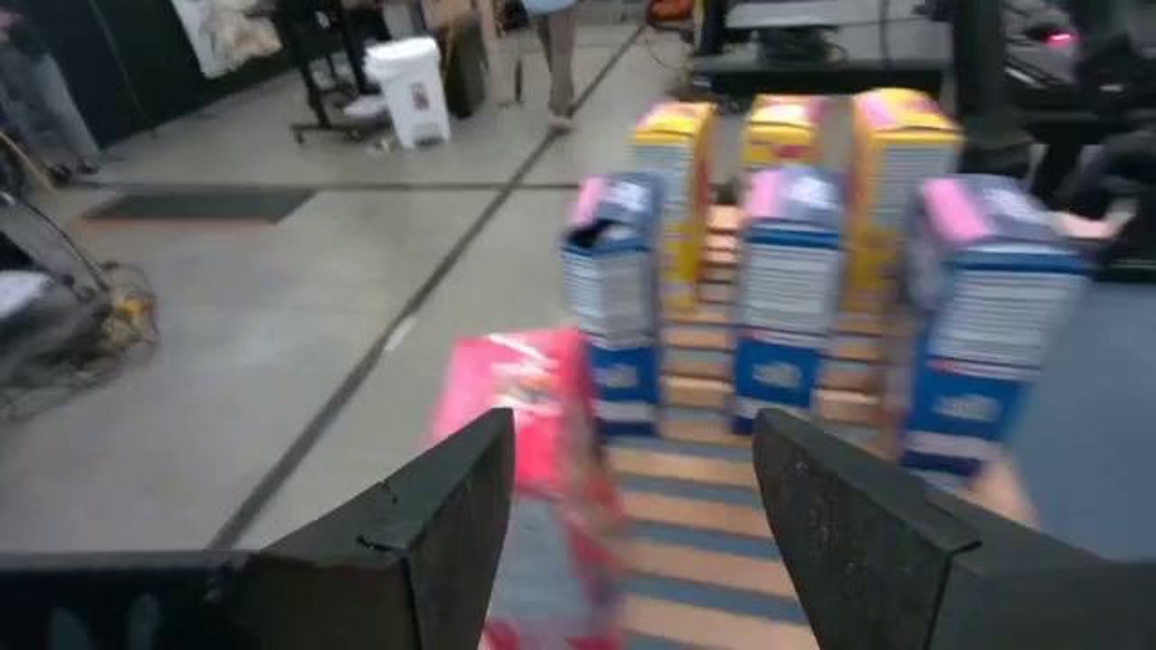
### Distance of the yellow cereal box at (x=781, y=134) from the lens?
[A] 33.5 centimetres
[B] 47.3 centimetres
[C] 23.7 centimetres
A

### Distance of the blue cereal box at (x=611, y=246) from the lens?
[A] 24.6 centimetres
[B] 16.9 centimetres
A

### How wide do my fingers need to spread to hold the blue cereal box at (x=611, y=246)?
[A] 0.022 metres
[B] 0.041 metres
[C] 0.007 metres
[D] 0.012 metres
B

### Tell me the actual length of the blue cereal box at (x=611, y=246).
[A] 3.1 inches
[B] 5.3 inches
B

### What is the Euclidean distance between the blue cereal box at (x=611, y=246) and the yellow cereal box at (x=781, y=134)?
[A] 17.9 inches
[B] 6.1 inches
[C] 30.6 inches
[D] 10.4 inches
B

